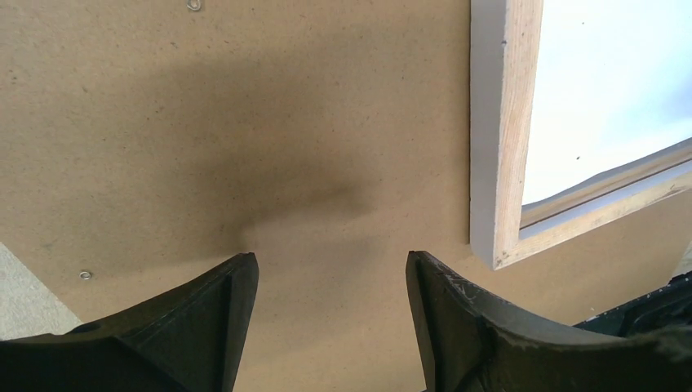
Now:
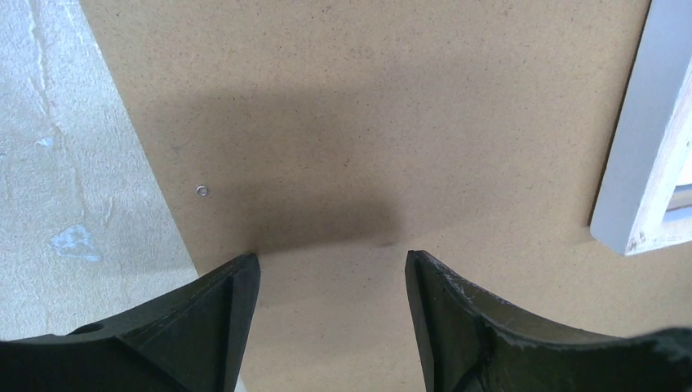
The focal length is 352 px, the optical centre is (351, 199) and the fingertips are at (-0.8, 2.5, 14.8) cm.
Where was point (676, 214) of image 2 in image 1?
[527, 231]
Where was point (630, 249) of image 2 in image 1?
[497, 265]
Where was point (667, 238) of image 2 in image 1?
[524, 254]
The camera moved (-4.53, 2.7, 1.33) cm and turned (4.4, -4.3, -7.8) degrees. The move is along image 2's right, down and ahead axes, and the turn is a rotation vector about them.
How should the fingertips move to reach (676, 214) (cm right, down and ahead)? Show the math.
In image 1: (527, 231)
Lens distortion: small
Without the rotation = (527, 231) rotated by (-4.4, 4.3, 7.8) degrees = (556, 287)
Parallax in x = 556 - 676 = -120 px
Pixels from centre = 556 - 351 = 205 px
Depth = (focal length · move right - pixels from centre · move ahead) / parallax = (352 · (-4.53) - 205 · 1.33) / (-120) = (-1594.56 - 272.65) / (-120) = -1867.21 / (-120) = 15.6 cm
Right of the camera ≈ 14.7 cm
Down from the camera ≈ 0.7 cm
Offset = (right, down, depth) - fingertips = (14.7, 0.7, 15.6) - (-0.8, 2.5, 14.8) = (15.5, -1.8, 0.8) cm
Would the fingertips close on that exact spot? no
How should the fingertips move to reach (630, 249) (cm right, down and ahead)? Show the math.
In image 1: (497, 265)
Lens distortion: small
Without the rotation = (497, 265) rotated by (-4.4, 4.3, 7.8) degrees = (519, 318)
Parallax in x = 519 - 630 = -111 px
Pixels from centre = 519 - 351 = 168 px
Depth = (focal length · move right - pixels from centre · move ahead) / parallax = (352 · (-4.53) - 168 · 1.33) / (-111) = (-1594.56 - 223.44) / (-111) = -1818 / (-111) = 16.4 cm
Right of the camera ≈ 13.2 cm
Down from the camera ≈ 2.4 cm
Offset = (right, down, depth) - fingertips = (13.2, 2.4, 16.4) - (-0.8, 2.5, 14.8) = (14.0, -0.1, 1.6) cm
Would the fingertips close on that exact spot? no
